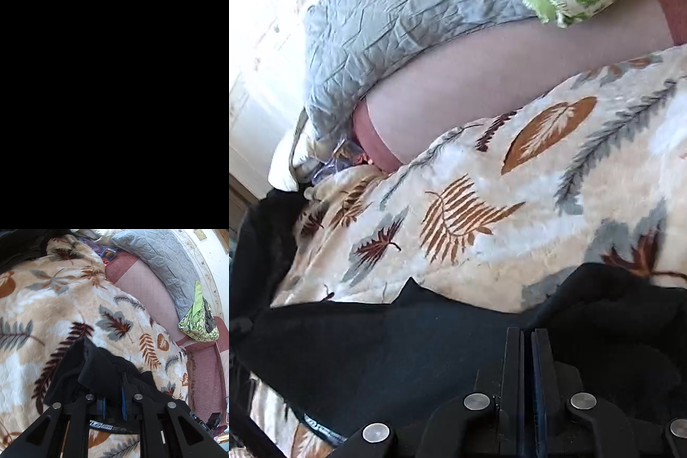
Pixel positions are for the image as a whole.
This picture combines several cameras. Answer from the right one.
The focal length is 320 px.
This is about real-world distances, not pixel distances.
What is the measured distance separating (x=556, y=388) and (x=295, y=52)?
1.139 m

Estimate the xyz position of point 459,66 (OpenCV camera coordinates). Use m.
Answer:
(-0.009, -0.306, 0.555)

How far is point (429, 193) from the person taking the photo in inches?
19.85

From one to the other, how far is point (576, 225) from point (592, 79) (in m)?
0.310

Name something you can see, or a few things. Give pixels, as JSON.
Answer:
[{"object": "pants", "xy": [400, 353]}]

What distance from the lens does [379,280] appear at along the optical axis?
0.447 metres

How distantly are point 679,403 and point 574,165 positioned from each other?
274 mm

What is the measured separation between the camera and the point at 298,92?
96.4cm

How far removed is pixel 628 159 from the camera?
29.2cm

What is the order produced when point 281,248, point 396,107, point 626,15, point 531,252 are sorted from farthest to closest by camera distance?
1. point 281,248
2. point 396,107
3. point 626,15
4. point 531,252

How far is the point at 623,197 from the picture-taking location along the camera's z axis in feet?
0.886

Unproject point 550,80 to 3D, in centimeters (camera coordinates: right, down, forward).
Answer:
(15.4, -26.8, 51.7)

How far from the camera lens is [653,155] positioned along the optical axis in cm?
26.8

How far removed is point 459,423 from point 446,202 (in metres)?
0.404

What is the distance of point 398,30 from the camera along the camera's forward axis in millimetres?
514

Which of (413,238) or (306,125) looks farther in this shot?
(306,125)

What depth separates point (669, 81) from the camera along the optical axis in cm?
32.1

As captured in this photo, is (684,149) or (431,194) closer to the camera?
(684,149)
